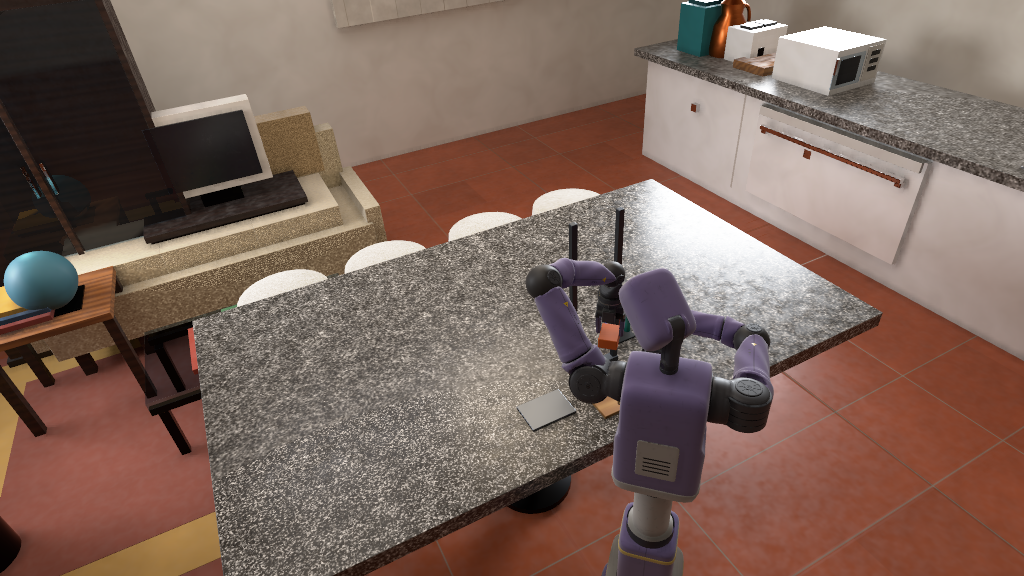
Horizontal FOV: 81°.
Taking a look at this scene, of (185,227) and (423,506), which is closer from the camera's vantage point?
(423,506)

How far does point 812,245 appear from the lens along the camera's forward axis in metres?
4.21

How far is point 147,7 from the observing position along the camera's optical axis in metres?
4.49

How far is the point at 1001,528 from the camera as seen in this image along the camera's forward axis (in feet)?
8.08

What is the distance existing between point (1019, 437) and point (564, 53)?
196.61 inches

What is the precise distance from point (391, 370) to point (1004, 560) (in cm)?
247.2

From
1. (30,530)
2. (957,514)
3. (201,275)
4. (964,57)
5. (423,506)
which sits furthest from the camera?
(964,57)

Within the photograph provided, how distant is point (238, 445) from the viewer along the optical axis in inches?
71.62

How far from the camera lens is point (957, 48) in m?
4.44

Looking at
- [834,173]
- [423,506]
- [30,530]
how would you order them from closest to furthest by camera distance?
[423,506] → [30,530] → [834,173]

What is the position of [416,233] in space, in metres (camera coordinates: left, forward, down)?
(0.743, 4.708, -0.424)

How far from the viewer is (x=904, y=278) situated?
12.043 feet

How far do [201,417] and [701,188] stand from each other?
13.087ft

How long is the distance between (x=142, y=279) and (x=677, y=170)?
409.9 cm

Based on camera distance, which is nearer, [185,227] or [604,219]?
[604,219]

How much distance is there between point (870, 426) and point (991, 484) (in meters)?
0.49

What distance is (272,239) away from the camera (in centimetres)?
372.8

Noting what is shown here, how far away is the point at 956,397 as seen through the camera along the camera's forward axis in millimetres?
3035

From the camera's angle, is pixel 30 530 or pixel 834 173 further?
pixel 834 173

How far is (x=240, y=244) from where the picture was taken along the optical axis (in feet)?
11.98

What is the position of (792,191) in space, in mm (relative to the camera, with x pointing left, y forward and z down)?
(-1932, 4169, -665)

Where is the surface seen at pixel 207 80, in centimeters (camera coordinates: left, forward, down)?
(246.8, 490.7, -168.2)

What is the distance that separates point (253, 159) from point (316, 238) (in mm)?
608
